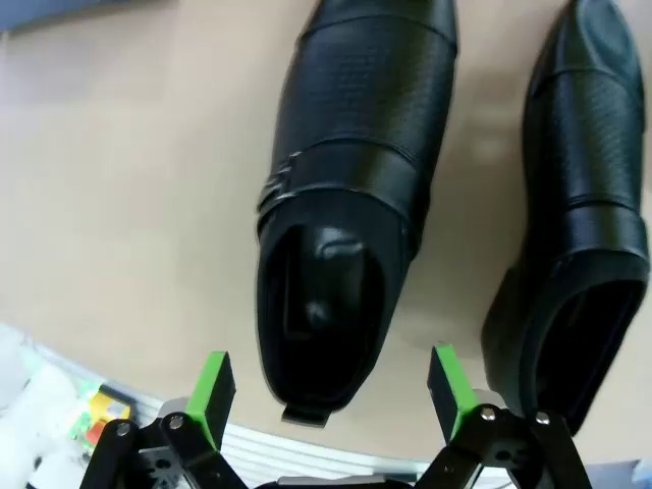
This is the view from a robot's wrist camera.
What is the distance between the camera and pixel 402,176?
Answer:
14.3 cm
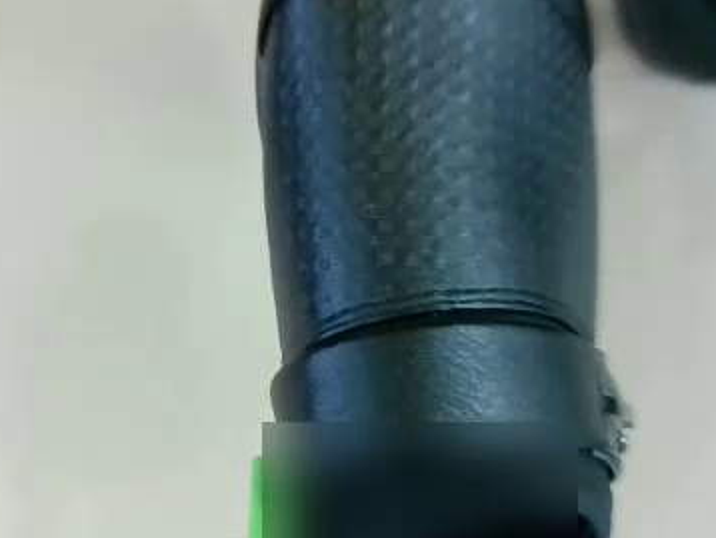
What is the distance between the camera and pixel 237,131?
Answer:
31.7 cm
